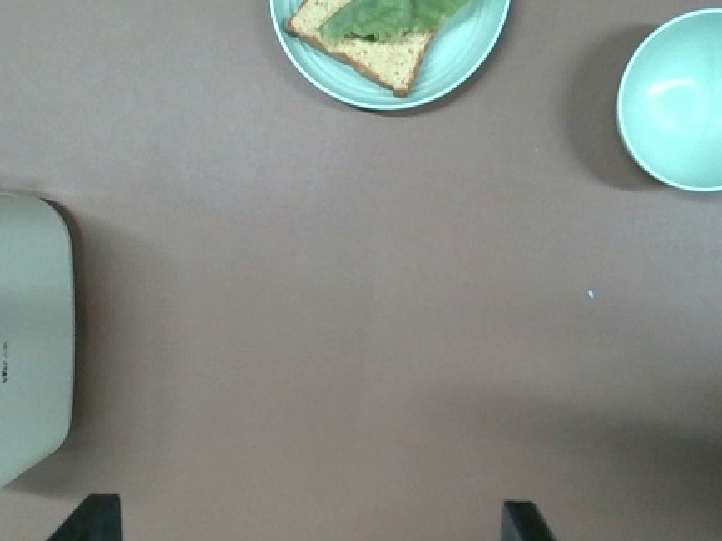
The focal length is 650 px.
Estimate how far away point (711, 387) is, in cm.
56.2
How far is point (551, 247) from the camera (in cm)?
56.0
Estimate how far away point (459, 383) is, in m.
0.584
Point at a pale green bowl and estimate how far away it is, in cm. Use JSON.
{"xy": [711, 94], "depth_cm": 52.2}
